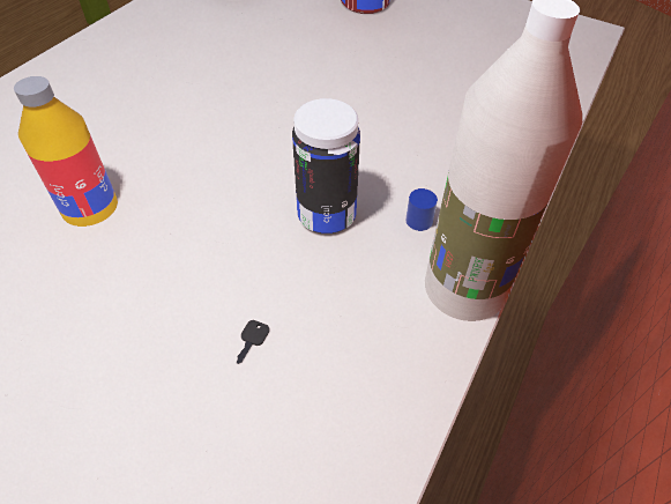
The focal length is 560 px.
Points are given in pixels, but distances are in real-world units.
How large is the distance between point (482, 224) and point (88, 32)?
0.74 meters

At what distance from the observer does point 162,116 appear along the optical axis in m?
0.76

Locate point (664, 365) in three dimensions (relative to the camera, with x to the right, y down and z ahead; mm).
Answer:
(234, 81, 386)

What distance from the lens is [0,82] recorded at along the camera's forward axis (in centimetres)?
80.2

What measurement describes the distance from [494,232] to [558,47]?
15.6cm

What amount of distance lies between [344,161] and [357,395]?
0.22m

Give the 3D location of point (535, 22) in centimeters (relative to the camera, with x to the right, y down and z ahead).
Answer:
(12.9, -14.7, 34.7)

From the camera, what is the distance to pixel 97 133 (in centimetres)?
73.7

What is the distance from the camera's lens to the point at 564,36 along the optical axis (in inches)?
13.68

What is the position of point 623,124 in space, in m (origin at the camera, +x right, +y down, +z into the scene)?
(1.117, -0.495, 2.088)

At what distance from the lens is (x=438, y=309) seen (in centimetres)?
57.1

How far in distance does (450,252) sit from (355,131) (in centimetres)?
14.9

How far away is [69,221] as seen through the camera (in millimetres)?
634

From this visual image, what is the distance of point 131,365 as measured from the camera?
20.93 inches

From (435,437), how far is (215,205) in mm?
359

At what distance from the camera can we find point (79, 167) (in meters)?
0.58

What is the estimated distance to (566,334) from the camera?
96.6 cm
